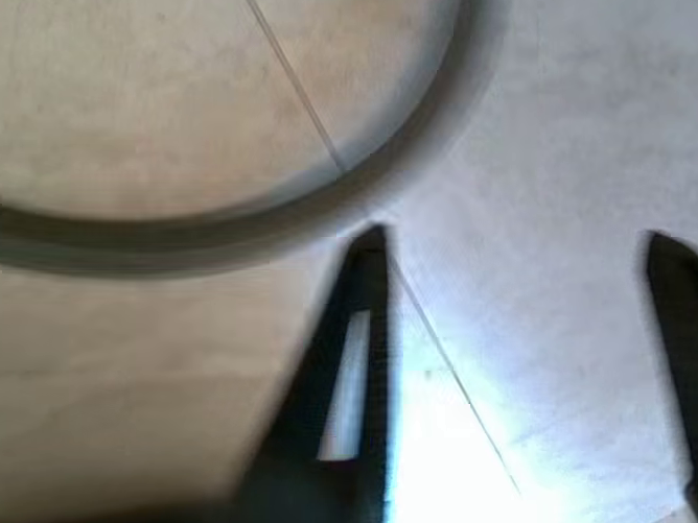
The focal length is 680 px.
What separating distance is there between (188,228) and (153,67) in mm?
84

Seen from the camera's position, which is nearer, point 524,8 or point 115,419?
point 524,8

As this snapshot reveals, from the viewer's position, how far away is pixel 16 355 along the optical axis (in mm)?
359

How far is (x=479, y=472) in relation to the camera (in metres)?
0.623

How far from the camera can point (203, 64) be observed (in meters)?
0.274

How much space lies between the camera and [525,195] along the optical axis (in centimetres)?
37.4

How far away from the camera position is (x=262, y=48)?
27.4cm

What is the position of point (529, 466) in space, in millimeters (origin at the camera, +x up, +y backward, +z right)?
(-205, -643, 178)

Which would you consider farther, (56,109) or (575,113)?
(575,113)

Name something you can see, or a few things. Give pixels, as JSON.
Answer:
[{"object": "hoop", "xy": [116, 244]}]

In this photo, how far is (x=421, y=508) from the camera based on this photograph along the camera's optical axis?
0.652m

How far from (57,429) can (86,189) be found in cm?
17.6

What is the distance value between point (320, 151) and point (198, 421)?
0.214m

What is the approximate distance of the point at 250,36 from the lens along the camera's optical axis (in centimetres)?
27.0

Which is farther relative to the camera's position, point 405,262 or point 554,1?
point 405,262

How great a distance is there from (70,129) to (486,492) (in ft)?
1.760

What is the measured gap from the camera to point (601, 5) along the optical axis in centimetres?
29.3

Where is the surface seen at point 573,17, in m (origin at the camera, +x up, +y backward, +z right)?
(0.112, -0.294, 0.102)
